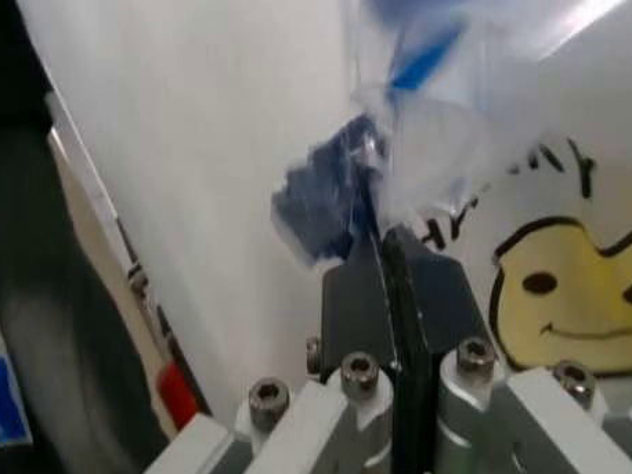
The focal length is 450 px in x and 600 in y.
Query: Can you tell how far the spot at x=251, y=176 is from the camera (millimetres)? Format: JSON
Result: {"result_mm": 510}
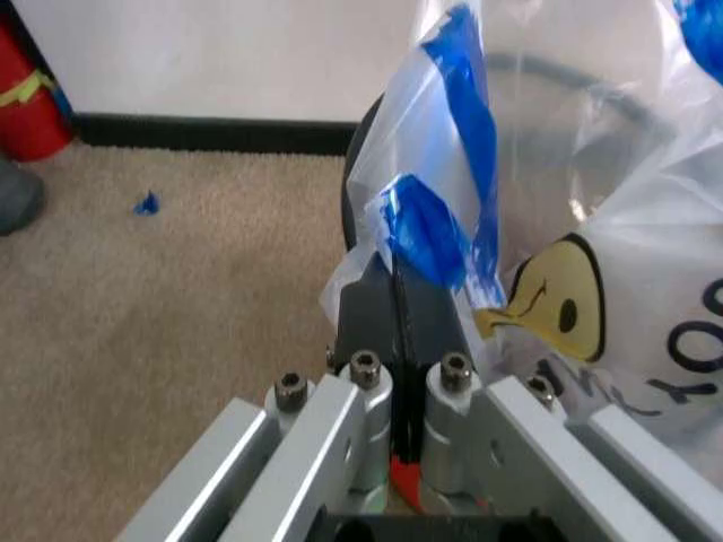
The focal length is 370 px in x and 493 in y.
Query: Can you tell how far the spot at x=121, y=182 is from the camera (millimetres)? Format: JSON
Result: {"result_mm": 592}
